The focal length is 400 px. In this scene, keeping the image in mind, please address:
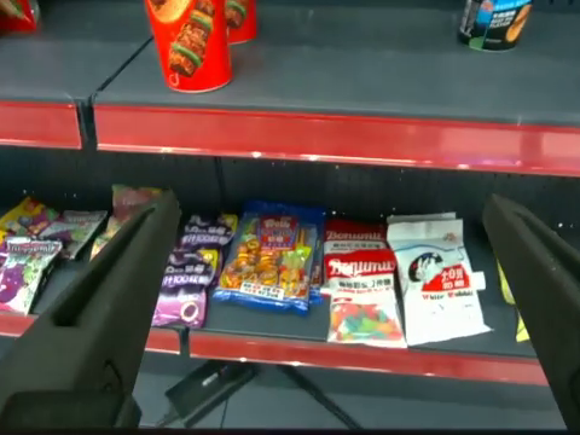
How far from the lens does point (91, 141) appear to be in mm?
383

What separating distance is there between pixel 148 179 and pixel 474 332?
2.201ft

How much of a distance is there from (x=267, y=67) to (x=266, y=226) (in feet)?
1.249

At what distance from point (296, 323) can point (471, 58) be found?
1.466ft

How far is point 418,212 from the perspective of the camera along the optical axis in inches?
30.96

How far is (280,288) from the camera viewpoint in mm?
658

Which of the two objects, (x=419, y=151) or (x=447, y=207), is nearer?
(x=419, y=151)

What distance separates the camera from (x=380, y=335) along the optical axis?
62.0cm

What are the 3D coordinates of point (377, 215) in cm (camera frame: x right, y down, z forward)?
(18.0, -0.3, 80.4)

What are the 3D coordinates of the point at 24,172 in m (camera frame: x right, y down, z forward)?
(-0.555, -0.095, 0.854)

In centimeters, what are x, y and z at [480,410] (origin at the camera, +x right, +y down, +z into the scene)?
(44.8, 45.3, 90.3)

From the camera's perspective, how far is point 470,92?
14.09 inches

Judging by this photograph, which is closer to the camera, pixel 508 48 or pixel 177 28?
pixel 177 28

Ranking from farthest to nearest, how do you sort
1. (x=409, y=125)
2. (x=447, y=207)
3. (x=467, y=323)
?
(x=447, y=207), (x=467, y=323), (x=409, y=125)

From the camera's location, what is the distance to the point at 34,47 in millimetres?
470

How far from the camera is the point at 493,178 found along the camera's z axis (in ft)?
2.370

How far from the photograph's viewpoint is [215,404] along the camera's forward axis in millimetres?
919

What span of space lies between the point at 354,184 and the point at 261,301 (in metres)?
0.287

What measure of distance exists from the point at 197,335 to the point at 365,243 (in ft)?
1.084

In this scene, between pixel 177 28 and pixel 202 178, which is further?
pixel 202 178

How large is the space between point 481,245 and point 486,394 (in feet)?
1.384

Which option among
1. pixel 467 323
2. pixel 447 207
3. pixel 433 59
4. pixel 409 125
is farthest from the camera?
pixel 447 207

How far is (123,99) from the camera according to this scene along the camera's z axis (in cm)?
36.1
